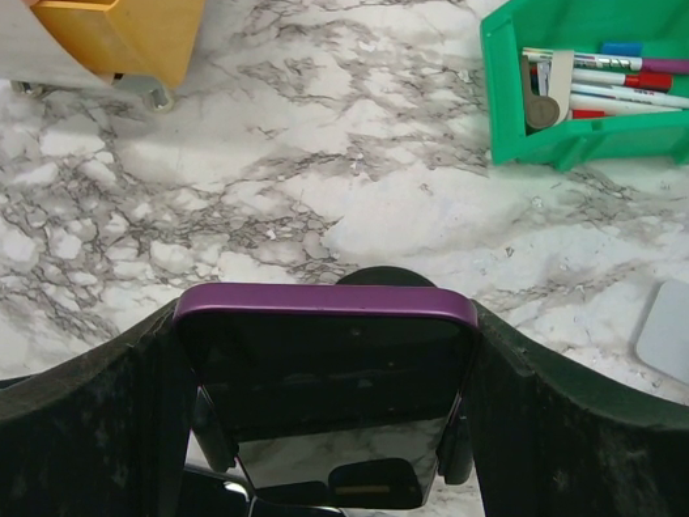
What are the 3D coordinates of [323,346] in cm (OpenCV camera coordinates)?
(-0.5, 2.1, 12.4)

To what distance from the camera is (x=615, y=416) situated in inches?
2.54

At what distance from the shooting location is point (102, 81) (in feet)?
1.09

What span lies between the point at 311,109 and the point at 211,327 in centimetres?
34.1

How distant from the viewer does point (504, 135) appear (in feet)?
1.21

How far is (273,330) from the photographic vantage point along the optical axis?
118 millimetres

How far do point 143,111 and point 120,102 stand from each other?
0.02 m

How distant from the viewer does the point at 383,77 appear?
426mm

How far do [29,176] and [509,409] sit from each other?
0.47 metres

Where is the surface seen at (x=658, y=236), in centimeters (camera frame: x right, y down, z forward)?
(23.7, -1.7, 38.1)

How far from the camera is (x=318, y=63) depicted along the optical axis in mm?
435

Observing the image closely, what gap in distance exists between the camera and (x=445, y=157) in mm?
408

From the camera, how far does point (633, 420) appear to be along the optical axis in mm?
61

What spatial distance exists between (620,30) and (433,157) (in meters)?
0.18

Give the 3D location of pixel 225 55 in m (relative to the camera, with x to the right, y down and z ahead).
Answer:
(-0.104, -0.178, 0.444)

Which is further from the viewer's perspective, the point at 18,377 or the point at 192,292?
the point at 18,377

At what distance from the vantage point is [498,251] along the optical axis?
0.39 meters

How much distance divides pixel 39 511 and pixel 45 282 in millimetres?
407

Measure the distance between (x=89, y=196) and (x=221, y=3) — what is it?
208mm

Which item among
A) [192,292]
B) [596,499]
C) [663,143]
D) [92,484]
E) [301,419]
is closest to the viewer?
[596,499]

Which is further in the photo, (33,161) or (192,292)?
(33,161)

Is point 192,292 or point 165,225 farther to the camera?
point 165,225

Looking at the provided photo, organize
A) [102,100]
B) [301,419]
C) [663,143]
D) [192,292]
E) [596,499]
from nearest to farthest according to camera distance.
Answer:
[596,499] → [192,292] → [301,419] → [663,143] → [102,100]
